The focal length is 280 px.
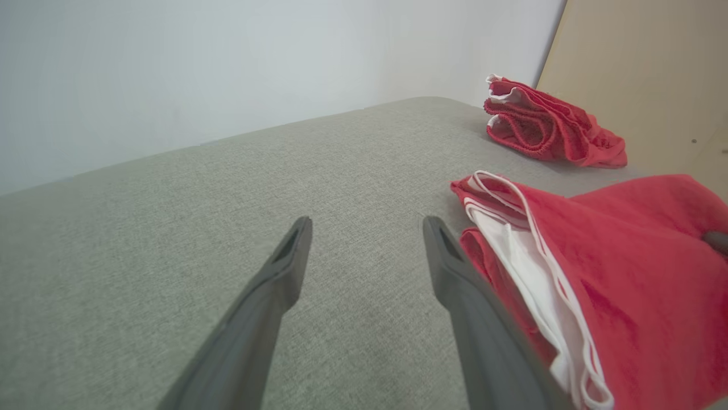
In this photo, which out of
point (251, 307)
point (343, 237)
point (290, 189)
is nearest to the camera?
point (251, 307)

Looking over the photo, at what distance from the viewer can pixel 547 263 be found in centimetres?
17.0

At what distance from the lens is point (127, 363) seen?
0.405 feet

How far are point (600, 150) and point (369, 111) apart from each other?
0.306 m

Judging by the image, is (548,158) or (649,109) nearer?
(548,158)

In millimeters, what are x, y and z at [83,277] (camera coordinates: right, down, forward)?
(-168, 35, 156)

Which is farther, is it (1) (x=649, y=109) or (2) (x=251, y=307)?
(1) (x=649, y=109)

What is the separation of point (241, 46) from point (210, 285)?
454 mm

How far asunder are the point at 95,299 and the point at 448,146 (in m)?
0.336

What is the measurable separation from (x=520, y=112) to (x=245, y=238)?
1.095 ft

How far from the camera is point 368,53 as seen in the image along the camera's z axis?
0.590 meters

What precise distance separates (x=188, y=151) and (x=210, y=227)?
16.5 centimetres

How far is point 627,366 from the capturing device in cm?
13.4

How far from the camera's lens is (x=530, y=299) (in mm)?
153

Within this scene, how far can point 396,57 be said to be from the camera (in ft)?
2.076

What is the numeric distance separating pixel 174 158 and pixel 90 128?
0.226 metres

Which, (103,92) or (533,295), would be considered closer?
(533,295)

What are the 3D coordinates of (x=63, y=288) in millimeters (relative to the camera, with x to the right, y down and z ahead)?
(-174, 41, 149)

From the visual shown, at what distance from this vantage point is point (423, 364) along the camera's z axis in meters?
0.139

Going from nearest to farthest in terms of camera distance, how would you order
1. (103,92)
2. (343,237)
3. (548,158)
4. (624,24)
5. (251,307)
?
1. (251,307)
2. (343,237)
3. (548,158)
4. (103,92)
5. (624,24)

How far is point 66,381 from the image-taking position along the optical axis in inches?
4.50

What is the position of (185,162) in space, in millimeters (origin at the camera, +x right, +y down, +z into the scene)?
(-185, -58, 280)

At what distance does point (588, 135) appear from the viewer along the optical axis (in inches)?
11.39
